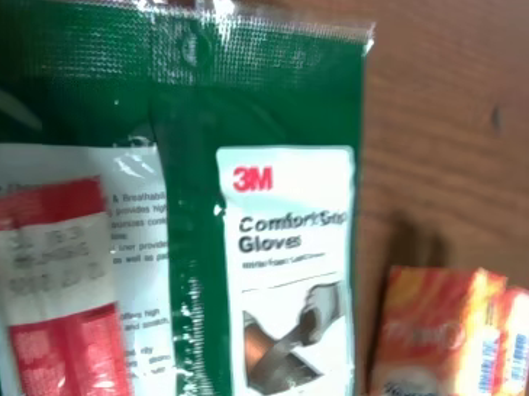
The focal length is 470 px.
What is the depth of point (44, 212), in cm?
11.8
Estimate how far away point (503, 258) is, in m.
0.31
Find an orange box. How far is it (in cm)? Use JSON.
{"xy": [432, 383], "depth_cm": 21.1}
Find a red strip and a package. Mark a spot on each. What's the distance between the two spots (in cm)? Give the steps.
Red strip: at (58, 202), depth ≈ 11.9 cm
Package: at (42, 229), depth ≈ 11.8 cm
Difference in the image plane ≈ 0.8 cm
Depth difference = 11.9 - 11.8 = 0.1 cm
Distance = sqrt(difference in the image plane^2 + depth difference^2) = sqrt(0.8^2 + 0.1^2) = 0.8 cm
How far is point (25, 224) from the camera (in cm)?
11.7
